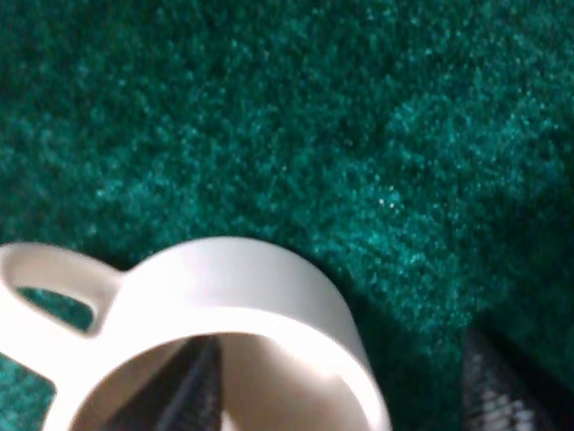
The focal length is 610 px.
What is the separation between the fingertips and the mug?
1.6cm
